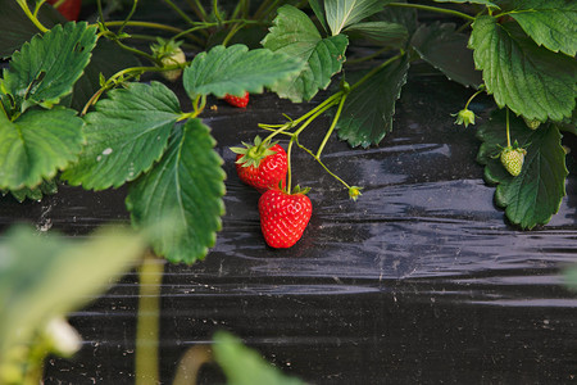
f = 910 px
open gripper how much for the green leaf near x=182, y=195?
(A) 3.1 centimetres
(B) 4.9 centimetres

(B) 4.9 centimetres

How wide does the strawberry stem near x=332, y=126 measure?

0.2 centimetres

I'd like to know the distance between the red strawberry calyx near x=254, y=152 and the green stem near x=155, y=27.
(A) 10.1 centimetres
(B) 17.9 centimetres

(B) 17.9 centimetres

Please tell me how long the green leaf near x=182, y=195 is.
(A) 4.0 centimetres
(B) 2.1 centimetres
(C) 7.5 centimetres
(D) 14.4 centimetres

(C) 7.5 centimetres

Let me know the depth of the green stem near x=155, y=27.
(A) 15.3 centimetres
(B) 32.0 centimetres
(C) 66.8 centimetres
(D) 7.3 centimetres

(C) 66.8 centimetres

